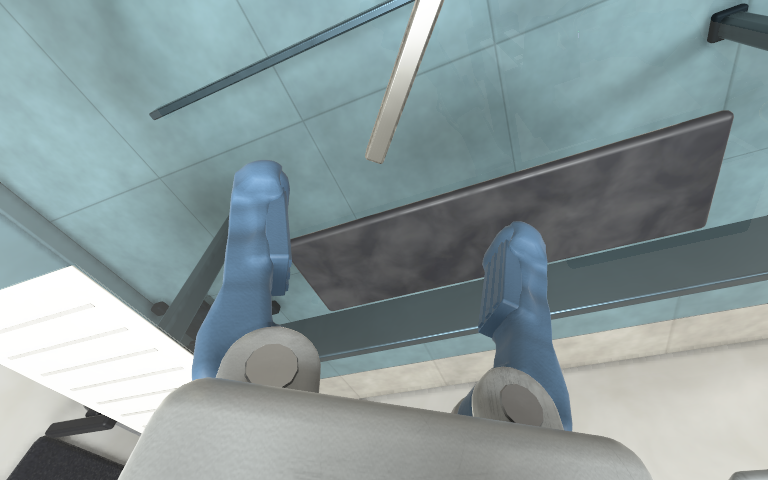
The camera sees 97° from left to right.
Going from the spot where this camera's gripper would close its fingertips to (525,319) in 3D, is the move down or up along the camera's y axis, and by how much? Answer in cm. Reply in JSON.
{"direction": "down", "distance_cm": 3.0}

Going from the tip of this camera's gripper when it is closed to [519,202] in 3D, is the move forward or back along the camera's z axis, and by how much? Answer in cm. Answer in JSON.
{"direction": "forward", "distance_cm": 21.9}

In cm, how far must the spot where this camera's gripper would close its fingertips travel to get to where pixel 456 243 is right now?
26.8

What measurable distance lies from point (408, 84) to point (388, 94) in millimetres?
17

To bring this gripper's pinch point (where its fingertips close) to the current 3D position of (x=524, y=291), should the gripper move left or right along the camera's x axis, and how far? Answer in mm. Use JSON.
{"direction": "right", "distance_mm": 37}

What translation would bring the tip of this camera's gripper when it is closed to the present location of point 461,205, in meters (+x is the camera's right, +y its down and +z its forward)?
(0.075, -0.026, 0.223)

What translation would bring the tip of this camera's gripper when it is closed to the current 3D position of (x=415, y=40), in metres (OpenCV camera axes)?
(0.019, -0.136, 0.126)

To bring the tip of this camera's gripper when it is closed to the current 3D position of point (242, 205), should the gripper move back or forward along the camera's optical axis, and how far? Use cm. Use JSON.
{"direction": "back", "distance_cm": 2.8}

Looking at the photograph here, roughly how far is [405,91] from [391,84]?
0.012 metres

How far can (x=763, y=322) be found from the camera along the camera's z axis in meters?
1.642

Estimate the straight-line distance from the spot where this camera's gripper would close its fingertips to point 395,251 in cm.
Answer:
26.8

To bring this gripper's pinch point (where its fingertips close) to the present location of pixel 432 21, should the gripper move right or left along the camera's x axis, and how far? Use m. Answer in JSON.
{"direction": "right", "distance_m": 0.030}

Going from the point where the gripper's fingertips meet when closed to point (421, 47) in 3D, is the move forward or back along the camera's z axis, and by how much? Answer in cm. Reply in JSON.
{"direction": "forward", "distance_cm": 12.9}

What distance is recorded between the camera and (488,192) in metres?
0.335

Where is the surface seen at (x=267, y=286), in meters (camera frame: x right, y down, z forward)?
(-0.027, 0.011, 0.079)

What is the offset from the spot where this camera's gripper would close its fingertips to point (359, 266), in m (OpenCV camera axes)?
(-0.033, 0.040, 0.285)

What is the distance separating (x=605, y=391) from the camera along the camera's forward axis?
5.954 ft

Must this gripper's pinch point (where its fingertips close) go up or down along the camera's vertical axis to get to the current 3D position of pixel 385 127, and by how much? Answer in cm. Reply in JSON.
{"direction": "up", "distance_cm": 8.7}

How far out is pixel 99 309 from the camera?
49.7cm

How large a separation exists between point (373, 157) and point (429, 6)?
0.396 ft
